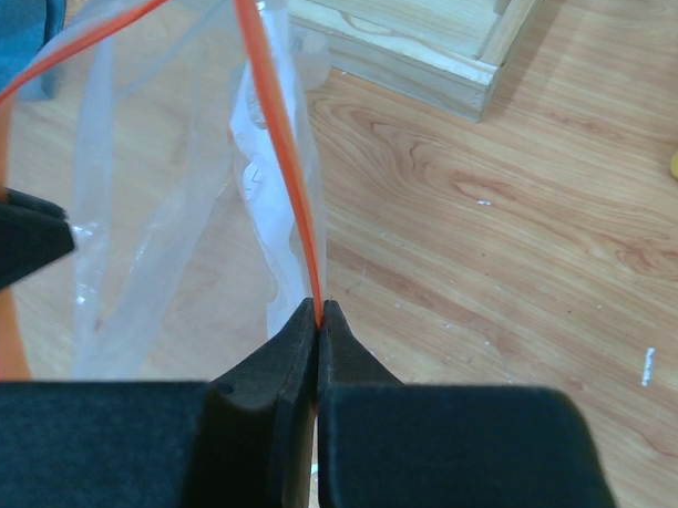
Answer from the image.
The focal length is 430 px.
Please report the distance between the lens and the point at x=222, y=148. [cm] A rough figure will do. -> Its depth is about 38 centimeters.
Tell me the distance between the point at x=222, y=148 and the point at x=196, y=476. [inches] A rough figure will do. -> My estimate is 15 inches.
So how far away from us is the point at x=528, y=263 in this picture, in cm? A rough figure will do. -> Its depth is about 32 centimeters.
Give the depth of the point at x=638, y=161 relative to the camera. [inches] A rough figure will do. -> Approximately 12 inches.
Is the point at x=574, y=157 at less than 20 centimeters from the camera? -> no
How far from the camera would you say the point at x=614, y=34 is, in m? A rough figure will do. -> That's 0.34 meters.
